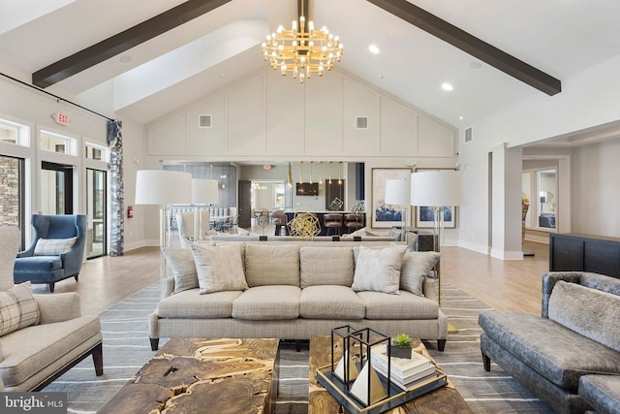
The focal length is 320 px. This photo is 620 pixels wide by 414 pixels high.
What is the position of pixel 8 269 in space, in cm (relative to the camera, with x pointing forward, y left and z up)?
(230, 217, -45)

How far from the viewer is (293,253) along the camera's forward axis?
332 cm

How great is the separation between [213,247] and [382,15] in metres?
5.39

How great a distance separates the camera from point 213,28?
6.26 metres

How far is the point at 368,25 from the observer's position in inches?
252

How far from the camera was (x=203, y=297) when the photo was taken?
2.76 m

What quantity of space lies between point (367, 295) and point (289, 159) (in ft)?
21.7

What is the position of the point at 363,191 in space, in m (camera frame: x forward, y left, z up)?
(9.66, -1.63, 0.47)

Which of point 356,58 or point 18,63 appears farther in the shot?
point 356,58

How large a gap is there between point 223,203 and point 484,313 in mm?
12889

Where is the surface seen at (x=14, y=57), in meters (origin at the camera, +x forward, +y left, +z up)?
(4.75, 4.40, 2.22)

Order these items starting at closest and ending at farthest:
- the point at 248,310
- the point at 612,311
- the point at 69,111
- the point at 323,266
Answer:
the point at 612,311, the point at 248,310, the point at 323,266, the point at 69,111

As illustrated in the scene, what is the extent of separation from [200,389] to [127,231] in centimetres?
777

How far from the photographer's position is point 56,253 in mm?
4699

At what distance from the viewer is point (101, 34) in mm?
5047

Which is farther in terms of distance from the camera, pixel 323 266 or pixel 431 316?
pixel 323 266

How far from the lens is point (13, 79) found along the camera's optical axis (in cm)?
484

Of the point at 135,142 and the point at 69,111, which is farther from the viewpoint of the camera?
the point at 135,142

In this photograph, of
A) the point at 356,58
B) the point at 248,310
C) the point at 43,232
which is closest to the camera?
the point at 248,310

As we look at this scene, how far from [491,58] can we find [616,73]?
1.66 m

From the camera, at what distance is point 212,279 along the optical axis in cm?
291

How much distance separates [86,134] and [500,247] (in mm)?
9302

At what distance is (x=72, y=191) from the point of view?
21.1 ft
